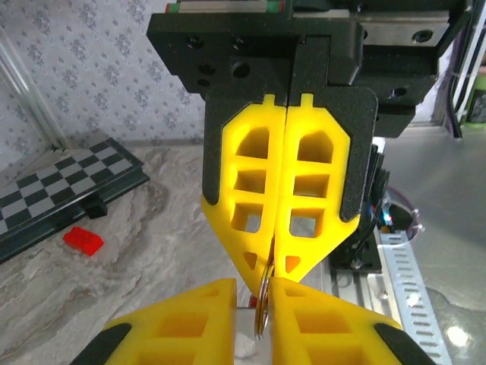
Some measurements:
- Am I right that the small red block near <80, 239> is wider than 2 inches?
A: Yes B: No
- B
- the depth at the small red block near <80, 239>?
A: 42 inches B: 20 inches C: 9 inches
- B
